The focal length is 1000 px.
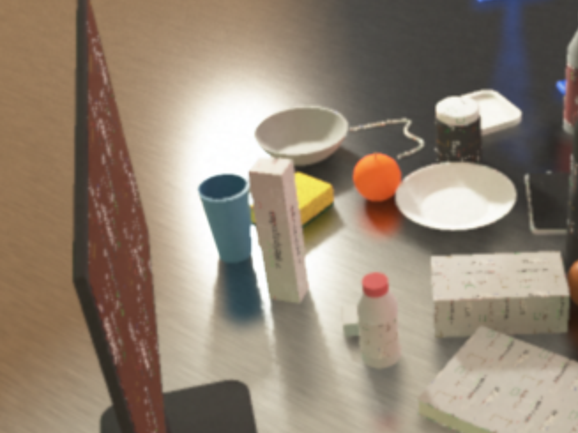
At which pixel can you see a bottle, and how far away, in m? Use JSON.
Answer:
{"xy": [379, 322], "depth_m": 1.127}

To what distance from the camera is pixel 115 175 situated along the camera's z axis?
93.9 cm

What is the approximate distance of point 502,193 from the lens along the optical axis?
141.1 centimetres

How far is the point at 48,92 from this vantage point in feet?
6.088

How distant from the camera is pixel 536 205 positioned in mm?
1389

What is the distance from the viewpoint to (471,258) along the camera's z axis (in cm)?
122.3

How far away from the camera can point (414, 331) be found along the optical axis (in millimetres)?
1214

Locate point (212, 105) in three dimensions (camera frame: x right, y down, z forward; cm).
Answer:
(-12.8, -19.0, 175.5)

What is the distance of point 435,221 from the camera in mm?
1392

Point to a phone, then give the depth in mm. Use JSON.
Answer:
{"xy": [548, 202], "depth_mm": 1393}

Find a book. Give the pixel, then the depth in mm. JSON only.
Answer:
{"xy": [534, 405], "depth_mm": 1056}

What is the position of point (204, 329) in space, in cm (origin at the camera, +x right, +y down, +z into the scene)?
(-10.6, 14.2, 126.5)

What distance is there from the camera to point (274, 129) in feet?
5.300

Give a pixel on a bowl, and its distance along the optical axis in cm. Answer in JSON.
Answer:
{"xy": [301, 133], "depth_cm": 162.4}
